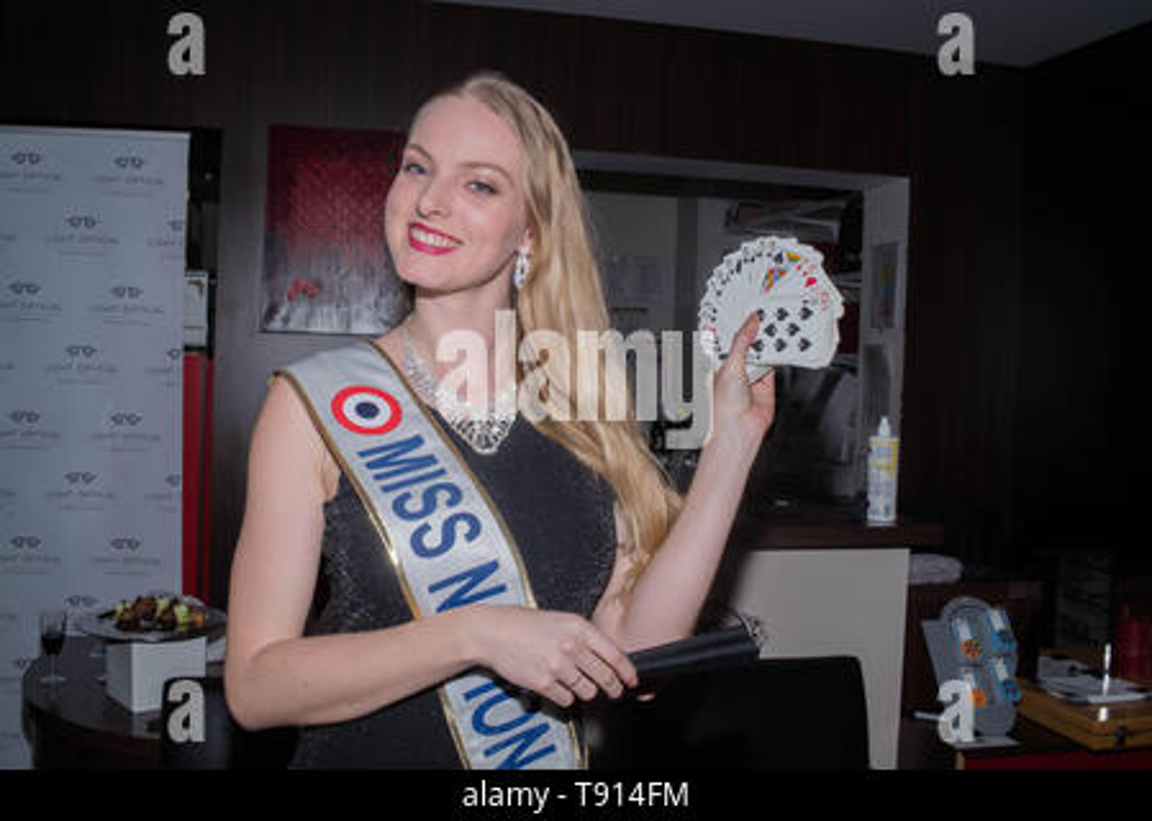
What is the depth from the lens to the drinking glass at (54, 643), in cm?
234.0
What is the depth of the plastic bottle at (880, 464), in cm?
280.3
